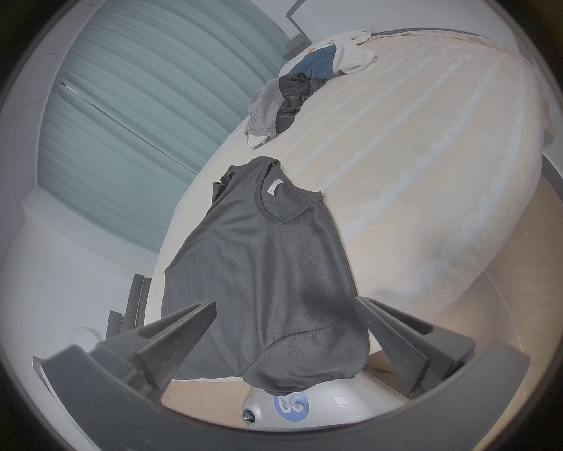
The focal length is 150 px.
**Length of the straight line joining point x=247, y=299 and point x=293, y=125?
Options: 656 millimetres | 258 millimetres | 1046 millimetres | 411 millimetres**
411 millimetres

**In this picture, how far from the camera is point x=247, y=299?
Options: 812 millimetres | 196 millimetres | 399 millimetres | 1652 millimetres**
196 millimetres

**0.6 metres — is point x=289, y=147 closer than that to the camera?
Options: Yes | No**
Yes

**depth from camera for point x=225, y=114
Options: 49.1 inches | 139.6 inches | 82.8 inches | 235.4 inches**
49.1 inches

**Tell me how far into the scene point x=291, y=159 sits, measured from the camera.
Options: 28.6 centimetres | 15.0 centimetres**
28.6 centimetres

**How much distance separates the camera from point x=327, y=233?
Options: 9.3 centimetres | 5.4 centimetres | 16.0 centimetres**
16.0 centimetres

